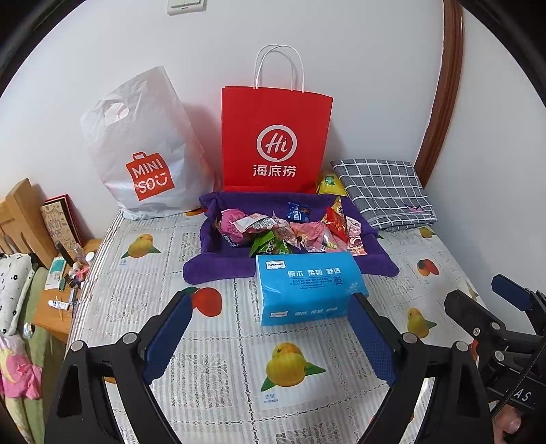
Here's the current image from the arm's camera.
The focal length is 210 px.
(1) farther from camera: the red paper bag @ (x=276, y=140) than the table @ (x=218, y=345)? Return a boolean.
Solution: True
(2) farther from camera: the purple fabric tray @ (x=211, y=269) than the folded checked cloth @ (x=382, y=191)? Return a boolean.
Solution: False
(3) farther from camera: the blue tissue pack @ (x=307, y=290) than the white Miniso bag @ (x=143, y=150)? Return a boolean.
Solution: False
(4) farther from camera: the spot at pixel (x=225, y=173) than the spot at pixel (x=419, y=308)? Return a boolean.
Solution: True
(5) farther from camera: the spot at pixel (x=124, y=318) than the spot at pixel (x=131, y=266)? Return a boolean.
Solution: False
(6) farther from camera: the spot at pixel (x=302, y=219) than the spot at pixel (x=130, y=311)? Return a boolean.
Solution: True
(7) Give the depth of the spot at pixel (x=212, y=171) relative to the camera.
Solution: 459 millimetres.
